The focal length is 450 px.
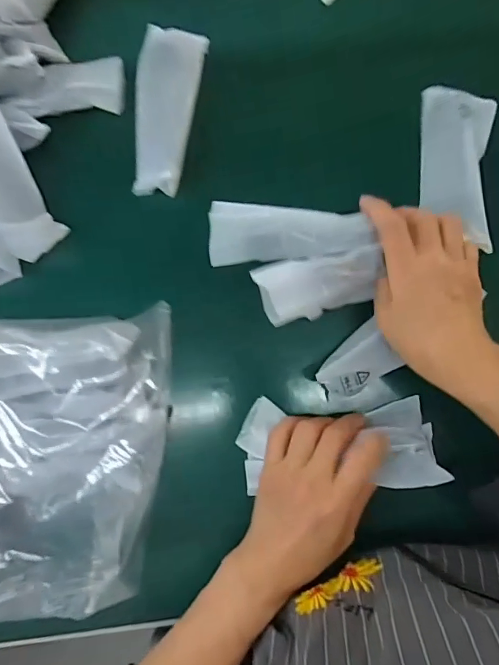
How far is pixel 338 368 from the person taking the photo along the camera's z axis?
0.35 m

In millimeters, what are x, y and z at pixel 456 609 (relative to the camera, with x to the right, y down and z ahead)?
(109, 146, 238)

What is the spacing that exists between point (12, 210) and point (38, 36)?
159mm

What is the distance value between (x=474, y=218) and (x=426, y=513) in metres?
0.24

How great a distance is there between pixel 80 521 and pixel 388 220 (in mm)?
292

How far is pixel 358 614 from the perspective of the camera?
10.58 inches

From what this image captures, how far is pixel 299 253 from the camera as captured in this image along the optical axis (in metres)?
0.36

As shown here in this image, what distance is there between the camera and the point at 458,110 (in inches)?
14.70

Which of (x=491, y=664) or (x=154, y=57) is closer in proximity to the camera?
(x=491, y=664)

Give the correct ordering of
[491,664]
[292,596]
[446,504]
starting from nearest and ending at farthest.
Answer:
[491,664] → [292,596] → [446,504]

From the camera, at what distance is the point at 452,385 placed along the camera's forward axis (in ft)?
1.03

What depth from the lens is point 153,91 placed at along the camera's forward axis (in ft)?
1.24

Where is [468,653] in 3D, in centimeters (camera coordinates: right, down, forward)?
(10.2, 15.0, 21.1)

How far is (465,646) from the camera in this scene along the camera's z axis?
0.21 m

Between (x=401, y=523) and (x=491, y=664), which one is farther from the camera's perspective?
(x=401, y=523)

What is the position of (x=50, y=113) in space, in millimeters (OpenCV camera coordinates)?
(-165, -182, 374)

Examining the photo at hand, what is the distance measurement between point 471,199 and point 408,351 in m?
0.14

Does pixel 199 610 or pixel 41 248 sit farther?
pixel 41 248

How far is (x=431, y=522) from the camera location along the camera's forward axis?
35.8 centimetres

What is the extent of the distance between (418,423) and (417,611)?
0.14 meters

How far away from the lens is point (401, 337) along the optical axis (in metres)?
0.33

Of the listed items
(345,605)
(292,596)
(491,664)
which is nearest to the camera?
(491,664)
